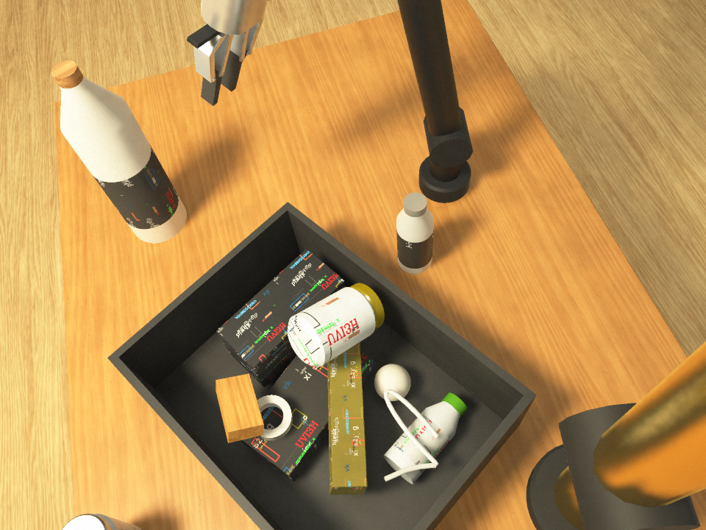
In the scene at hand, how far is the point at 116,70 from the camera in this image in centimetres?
214.2

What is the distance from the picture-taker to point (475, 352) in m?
0.693

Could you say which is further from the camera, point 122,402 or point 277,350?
point 122,402

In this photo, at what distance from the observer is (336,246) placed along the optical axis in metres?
0.780

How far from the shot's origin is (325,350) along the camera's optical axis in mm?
677

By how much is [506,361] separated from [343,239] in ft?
0.981

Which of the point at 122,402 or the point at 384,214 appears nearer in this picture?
the point at 122,402

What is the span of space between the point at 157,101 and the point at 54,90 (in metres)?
1.255

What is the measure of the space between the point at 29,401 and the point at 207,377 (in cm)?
96.8

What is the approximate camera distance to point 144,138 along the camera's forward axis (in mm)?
822

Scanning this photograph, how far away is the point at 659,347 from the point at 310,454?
476mm

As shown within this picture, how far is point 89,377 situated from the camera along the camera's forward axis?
0.848 metres

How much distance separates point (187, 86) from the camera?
1123 millimetres

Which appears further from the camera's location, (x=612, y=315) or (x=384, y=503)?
(x=612, y=315)

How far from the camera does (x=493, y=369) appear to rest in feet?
2.236

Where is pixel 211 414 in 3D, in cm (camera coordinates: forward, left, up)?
(80.4, 18.7, -19.7)

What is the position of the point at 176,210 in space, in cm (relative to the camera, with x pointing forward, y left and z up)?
(93.2, 27.1, 8.3)
